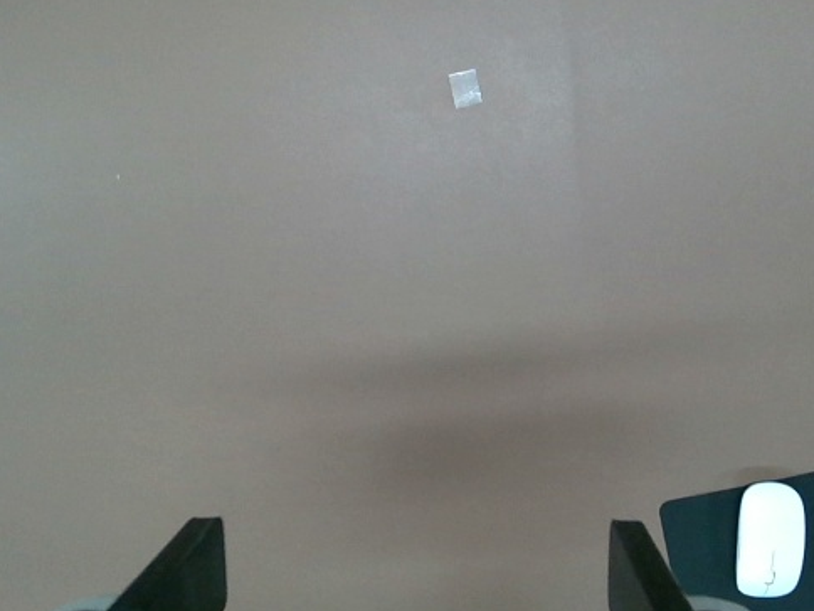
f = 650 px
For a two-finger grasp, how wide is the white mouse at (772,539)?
about 2.4 in
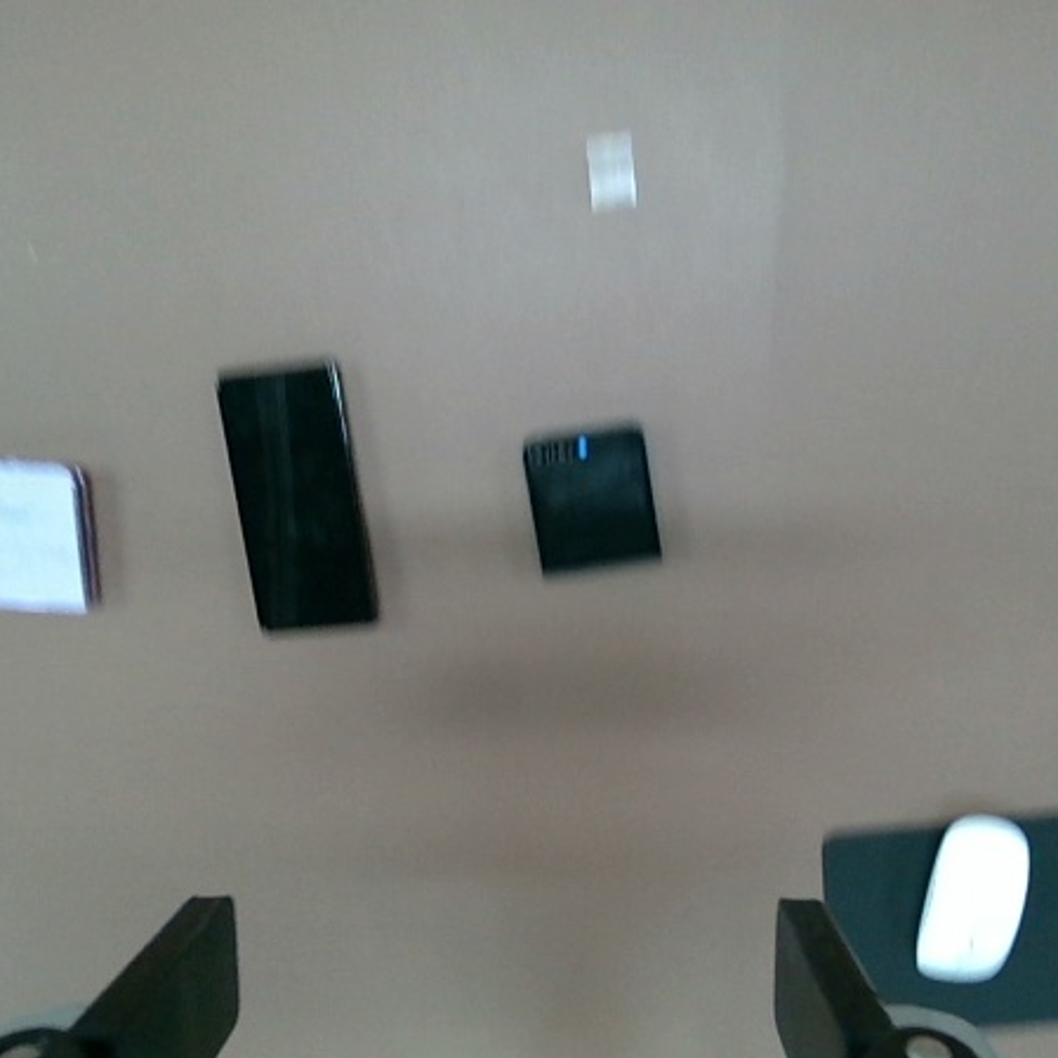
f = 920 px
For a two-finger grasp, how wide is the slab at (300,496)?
about 2.9 in
